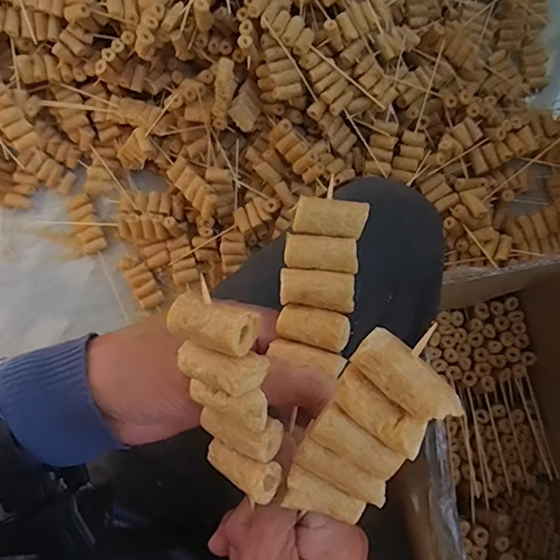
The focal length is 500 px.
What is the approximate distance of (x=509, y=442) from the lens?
63.1cm

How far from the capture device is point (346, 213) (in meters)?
0.25

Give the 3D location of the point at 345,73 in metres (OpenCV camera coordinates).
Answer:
(0.091, -0.287, 0.696)

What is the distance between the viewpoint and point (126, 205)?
779mm

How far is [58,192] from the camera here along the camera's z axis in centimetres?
82.4

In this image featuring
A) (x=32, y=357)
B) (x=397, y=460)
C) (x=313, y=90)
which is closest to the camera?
(x=397, y=460)

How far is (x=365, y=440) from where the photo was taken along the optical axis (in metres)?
0.20

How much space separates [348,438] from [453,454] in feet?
1.63

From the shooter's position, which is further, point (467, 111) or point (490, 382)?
point (467, 111)

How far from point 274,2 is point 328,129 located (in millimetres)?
178

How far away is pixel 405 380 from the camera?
175 millimetres

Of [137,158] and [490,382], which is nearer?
[490,382]

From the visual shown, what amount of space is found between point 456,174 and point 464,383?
32.0cm

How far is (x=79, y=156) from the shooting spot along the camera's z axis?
808 mm

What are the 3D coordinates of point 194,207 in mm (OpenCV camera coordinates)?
(-129, -109, 751)

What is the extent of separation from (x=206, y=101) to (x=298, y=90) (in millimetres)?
135

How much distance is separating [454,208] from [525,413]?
0.29 m

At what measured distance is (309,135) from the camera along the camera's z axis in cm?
74.2

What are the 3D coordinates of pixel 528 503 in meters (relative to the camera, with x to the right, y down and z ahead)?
(0.316, 0.284, 0.637)

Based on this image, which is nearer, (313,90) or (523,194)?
(313,90)

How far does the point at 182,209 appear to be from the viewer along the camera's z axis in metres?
0.79

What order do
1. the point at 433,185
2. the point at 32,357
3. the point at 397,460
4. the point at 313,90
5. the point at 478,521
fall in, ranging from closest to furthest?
the point at 397,460
the point at 32,357
the point at 478,521
the point at 313,90
the point at 433,185

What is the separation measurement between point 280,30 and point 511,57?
44.0 centimetres
